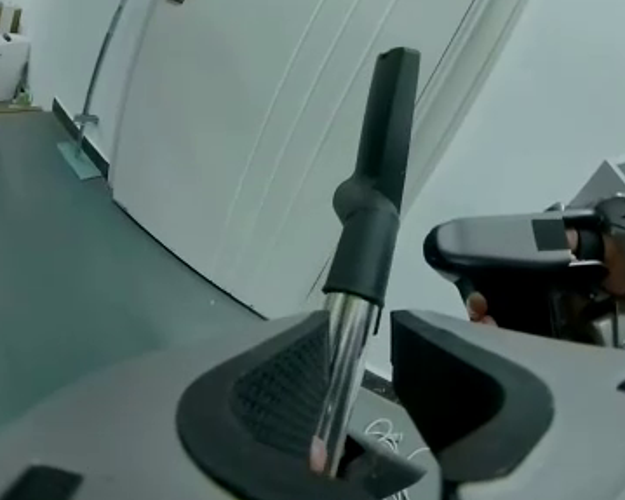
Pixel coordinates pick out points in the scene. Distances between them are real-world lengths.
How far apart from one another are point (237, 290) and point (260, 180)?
1.240 ft

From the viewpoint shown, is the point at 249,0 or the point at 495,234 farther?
the point at 249,0

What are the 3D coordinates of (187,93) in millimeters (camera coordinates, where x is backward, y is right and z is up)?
(-656, -381, 427)

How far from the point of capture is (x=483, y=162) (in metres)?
0.466

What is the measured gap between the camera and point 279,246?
0.741 m

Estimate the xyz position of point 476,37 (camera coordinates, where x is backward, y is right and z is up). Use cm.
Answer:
(-35.8, 32.7, 43.2)

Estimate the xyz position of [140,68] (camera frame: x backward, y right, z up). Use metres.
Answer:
(-0.693, -0.608, 0.557)

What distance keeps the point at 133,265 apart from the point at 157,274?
0.089m

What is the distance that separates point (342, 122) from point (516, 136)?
394 millimetres

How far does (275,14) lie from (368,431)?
1212mm

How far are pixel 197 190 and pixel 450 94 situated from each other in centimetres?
73.1

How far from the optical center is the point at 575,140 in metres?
0.361

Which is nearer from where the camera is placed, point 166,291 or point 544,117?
point 544,117

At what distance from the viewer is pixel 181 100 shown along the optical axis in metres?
0.672

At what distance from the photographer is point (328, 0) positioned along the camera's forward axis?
430 millimetres

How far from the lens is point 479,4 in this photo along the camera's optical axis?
1.051 ft

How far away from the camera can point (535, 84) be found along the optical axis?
350 mm

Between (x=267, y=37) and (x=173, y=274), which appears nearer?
(x=267, y=37)

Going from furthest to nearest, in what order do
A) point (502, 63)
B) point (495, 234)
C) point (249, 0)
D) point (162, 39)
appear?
point (162, 39), point (249, 0), point (502, 63), point (495, 234)

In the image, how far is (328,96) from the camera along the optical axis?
0.527m

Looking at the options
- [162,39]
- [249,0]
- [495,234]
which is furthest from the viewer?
[162,39]

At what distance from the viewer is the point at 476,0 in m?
0.320

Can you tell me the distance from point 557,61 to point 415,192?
447 millimetres
